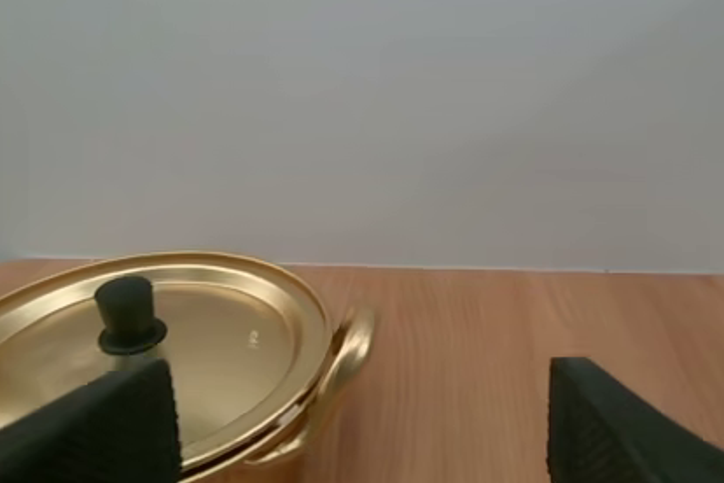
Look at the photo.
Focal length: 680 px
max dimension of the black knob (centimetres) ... 3.2
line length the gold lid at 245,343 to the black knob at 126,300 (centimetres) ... 5.2
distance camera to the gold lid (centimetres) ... 29.7
